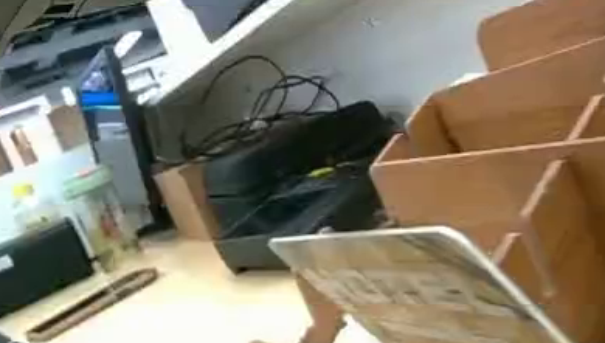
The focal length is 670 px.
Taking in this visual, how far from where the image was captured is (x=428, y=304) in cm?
8.6

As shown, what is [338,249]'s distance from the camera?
0.091 m

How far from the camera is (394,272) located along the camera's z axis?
84 mm

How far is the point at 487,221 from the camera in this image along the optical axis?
20.8 cm

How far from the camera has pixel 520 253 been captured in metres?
0.156

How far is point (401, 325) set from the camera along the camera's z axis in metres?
0.100

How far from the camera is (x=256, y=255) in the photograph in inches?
23.85

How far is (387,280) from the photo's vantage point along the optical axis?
0.289 ft
